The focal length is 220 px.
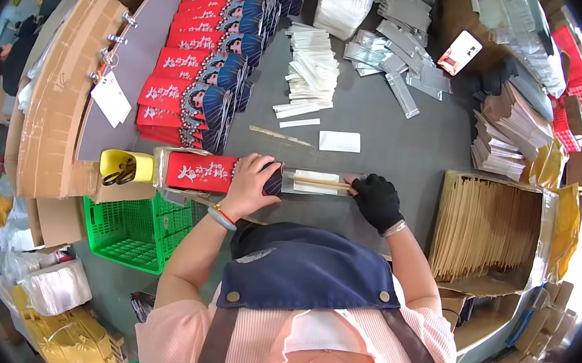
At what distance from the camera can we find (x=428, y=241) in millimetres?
455

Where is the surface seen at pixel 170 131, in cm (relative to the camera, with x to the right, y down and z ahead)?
(-29.8, -12.4, 46.6)

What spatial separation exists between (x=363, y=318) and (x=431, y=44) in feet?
2.13

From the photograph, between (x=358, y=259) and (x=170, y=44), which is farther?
(x=170, y=44)

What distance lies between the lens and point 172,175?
45.9cm

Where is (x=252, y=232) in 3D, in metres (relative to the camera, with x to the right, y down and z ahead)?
(-0.086, 0.115, 0.474)

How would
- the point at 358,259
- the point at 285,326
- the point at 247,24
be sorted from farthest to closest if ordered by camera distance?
the point at 247,24 → the point at 358,259 → the point at 285,326

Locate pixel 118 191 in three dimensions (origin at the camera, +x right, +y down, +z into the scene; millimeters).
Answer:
(-518, 35, 493)

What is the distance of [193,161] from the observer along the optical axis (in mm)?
468

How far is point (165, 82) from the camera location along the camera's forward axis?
431 millimetres

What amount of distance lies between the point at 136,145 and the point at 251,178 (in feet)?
1.28

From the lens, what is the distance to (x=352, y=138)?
0.46m

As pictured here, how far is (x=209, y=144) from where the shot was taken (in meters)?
0.46

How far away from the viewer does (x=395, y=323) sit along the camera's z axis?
18.8 centimetres

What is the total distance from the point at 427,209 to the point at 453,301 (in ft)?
1.12

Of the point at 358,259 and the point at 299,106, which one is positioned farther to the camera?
the point at 299,106

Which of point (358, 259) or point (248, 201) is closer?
point (358, 259)

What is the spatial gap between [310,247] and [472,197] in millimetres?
429

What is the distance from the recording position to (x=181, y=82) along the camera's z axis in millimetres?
428

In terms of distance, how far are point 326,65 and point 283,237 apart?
14.98 inches

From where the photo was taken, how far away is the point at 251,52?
423 mm

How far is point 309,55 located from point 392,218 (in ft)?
1.29

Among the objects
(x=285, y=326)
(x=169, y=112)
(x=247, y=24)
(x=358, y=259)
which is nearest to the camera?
(x=285, y=326)
